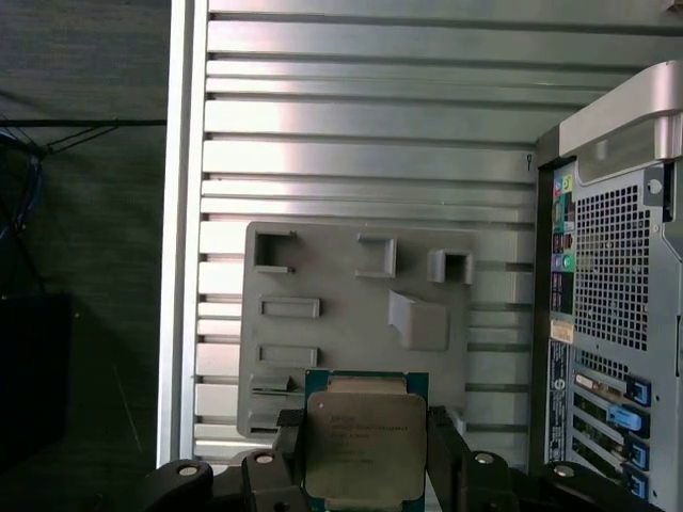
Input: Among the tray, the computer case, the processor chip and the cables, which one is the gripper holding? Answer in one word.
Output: Processor
Input: Out of the point located at (360, 453) and the spot at (461, 255), which is closer in?
Output: the point located at (360, 453)
Input: what depth is the grey tray located at (352, 268) at
No need to be exact.
Output: 41 centimeters
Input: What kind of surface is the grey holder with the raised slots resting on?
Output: A ridged metal tabletop
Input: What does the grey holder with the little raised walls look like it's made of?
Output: Grey plastic
Input: Depth to the spot at (541, 387), please. No need to be exact.
Output: 40 centimeters
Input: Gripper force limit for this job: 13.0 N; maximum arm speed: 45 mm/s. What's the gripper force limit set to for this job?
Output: The gripper force limit is set to 13.0 N.
